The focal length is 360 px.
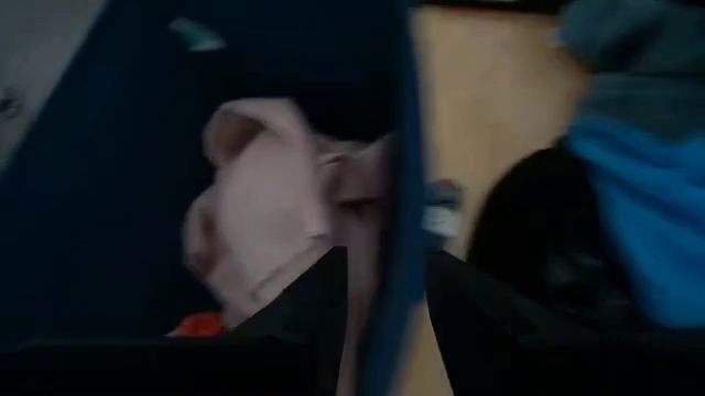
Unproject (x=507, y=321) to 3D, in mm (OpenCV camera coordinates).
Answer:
(27, 21, 63)

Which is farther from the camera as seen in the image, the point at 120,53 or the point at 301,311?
the point at 120,53

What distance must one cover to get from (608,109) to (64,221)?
53.7 cm

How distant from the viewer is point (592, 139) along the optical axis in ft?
1.137

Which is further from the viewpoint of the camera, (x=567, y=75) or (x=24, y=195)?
(x=567, y=75)

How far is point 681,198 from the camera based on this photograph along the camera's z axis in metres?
0.272

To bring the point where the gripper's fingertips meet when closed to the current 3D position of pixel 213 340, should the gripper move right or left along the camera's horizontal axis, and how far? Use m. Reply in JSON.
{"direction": "left", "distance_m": 0.025}

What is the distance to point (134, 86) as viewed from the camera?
12.53 inches

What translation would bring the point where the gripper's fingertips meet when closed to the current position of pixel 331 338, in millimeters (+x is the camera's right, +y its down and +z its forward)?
(-15, 9, -35)

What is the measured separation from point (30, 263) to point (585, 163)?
46.2cm

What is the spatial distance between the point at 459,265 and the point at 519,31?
1.815 feet

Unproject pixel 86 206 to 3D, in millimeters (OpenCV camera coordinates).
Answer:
(-214, 3, 281)

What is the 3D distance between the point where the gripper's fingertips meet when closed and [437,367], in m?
0.334

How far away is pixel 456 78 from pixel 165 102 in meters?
0.379

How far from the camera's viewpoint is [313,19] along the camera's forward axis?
0.301m

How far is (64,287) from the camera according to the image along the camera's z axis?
26.8cm

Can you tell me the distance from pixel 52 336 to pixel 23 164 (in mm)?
125

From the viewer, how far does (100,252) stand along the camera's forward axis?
293mm

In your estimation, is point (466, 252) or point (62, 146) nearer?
point (62, 146)

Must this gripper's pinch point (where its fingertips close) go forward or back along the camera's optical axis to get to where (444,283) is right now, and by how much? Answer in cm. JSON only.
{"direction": "back", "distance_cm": 2.2}

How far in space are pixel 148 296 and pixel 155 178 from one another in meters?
0.114

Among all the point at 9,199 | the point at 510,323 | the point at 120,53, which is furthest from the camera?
the point at 120,53

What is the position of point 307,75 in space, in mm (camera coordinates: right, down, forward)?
(-47, -127, 357)

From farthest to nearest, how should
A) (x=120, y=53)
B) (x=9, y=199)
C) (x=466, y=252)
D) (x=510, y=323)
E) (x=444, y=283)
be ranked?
(x=466, y=252) > (x=120, y=53) > (x=9, y=199) > (x=444, y=283) > (x=510, y=323)

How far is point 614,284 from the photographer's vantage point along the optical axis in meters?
0.300

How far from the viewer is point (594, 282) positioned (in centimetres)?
29.8

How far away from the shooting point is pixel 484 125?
48.0 centimetres
